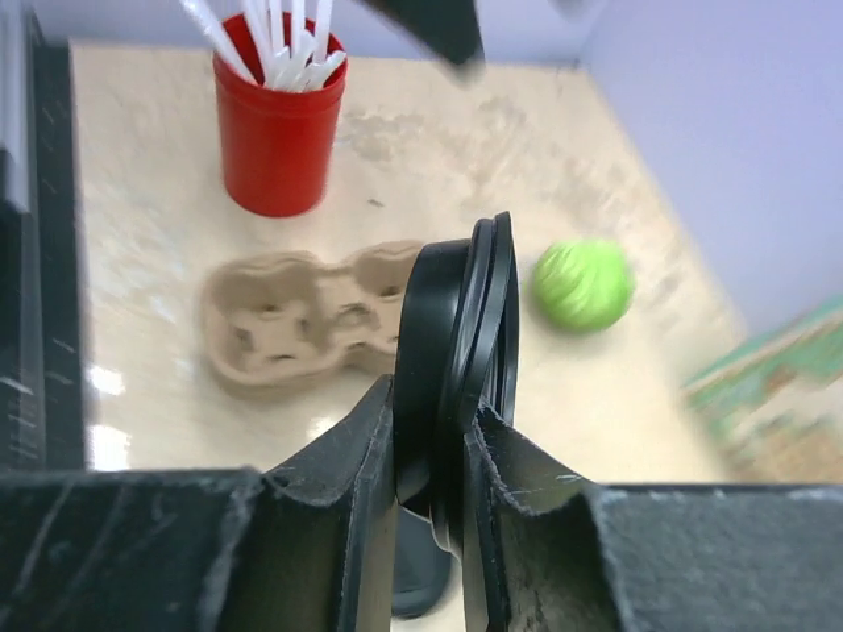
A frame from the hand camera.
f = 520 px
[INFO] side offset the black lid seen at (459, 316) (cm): right 0.7
